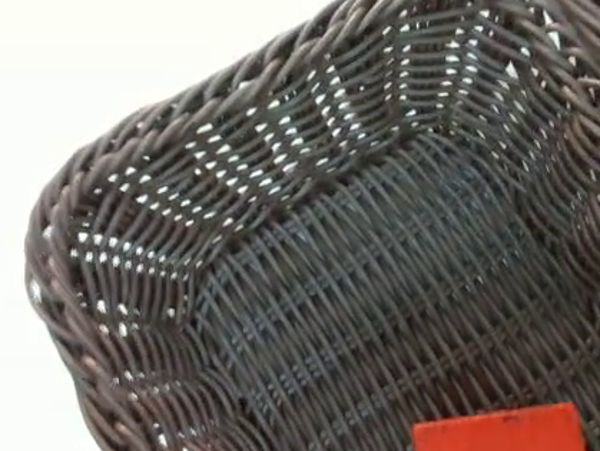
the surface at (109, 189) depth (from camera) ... 29.0 centimeters
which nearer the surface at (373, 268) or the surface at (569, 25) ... the surface at (569, 25)
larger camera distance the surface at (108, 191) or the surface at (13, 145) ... the surface at (13, 145)
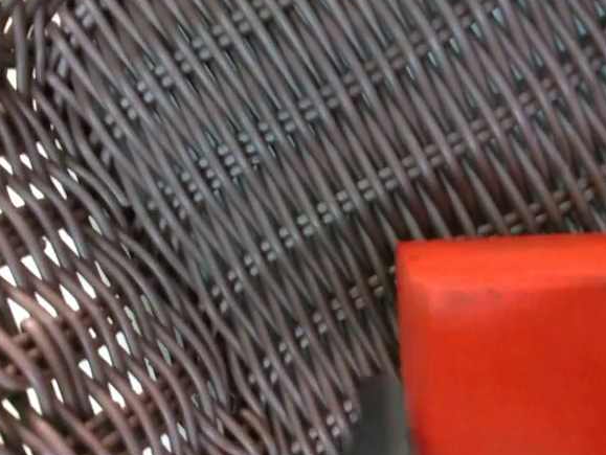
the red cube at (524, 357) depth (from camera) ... 9.4 centimeters
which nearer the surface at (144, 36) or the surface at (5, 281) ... the surface at (5, 281)
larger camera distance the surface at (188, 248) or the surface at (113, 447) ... the surface at (188, 248)
